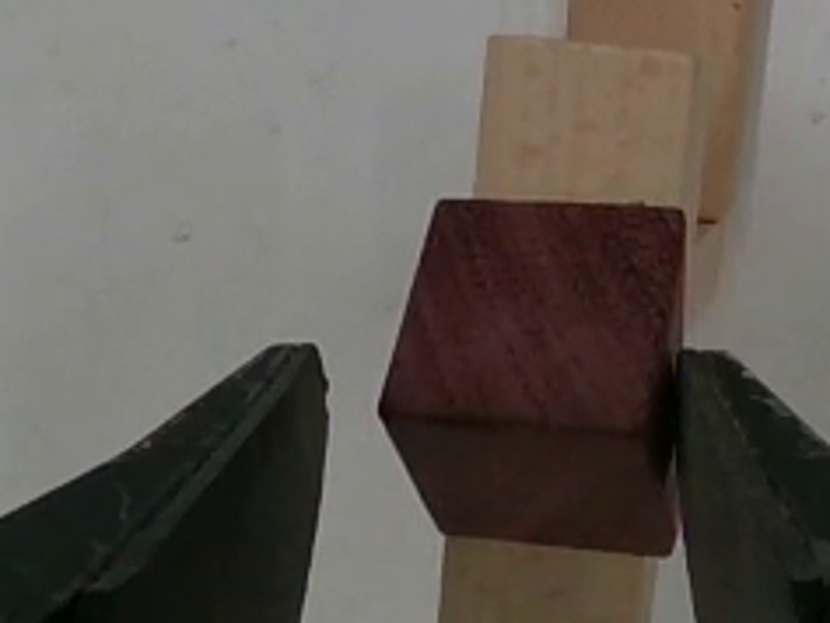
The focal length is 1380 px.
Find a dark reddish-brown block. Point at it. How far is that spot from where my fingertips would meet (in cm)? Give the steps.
Where the fingertips would meet: pixel (488, 379), depth: about 14.9 cm
Dark reddish-brown block: pixel (527, 386), depth: about 14.2 cm
Forward = object depth - fingertip depth = 14.2 - 14.9 = -0.7 cm
Right of the fingertips: about 0.4 cm
Down from the fingertips: about 0.0 cm
Total distance = sqrt(forward^2 + right^2 + down^2) = sqrt((-0.7)^2 + 0.4^2 + 0.0^2) = 0.8 cm
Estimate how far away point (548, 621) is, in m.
0.163
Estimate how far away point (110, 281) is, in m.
0.272
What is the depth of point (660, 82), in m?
0.153
